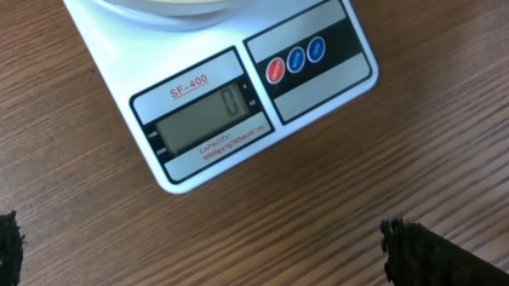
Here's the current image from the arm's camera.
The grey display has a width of 20 mm.
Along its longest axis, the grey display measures 51 mm.
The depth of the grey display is 225 mm.
